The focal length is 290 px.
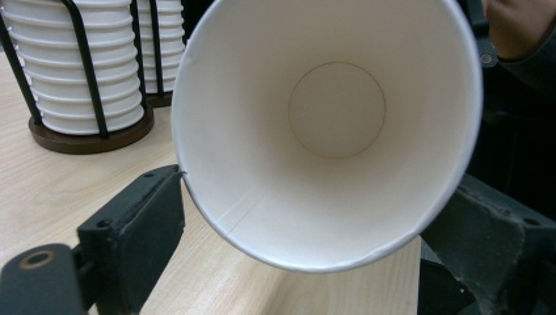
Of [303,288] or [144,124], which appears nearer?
[303,288]

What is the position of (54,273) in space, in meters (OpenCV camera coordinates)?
(-0.043, 0.022, 0.055)

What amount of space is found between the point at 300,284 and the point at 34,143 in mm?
261

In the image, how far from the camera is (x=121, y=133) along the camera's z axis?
26.0 cm

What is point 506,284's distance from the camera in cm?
6.1

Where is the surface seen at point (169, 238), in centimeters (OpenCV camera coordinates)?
(-3.2, 2.4, 8.4)

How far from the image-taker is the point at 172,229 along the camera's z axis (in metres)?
0.084

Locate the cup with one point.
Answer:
(335, 131)

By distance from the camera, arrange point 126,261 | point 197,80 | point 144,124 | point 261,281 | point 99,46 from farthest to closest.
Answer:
1. point 144,124
2. point 99,46
3. point 261,281
4. point 197,80
5. point 126,261

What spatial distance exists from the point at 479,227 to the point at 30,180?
0.281 m

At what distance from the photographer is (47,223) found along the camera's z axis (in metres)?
0.187

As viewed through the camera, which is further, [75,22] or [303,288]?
[75,22]

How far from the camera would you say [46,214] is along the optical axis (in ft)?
0.633

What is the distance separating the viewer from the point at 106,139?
9.87 inches

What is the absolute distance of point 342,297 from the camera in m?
0.172

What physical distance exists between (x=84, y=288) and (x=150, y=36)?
29.8cm

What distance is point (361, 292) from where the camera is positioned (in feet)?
0.578

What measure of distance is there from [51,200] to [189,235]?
10.5cm
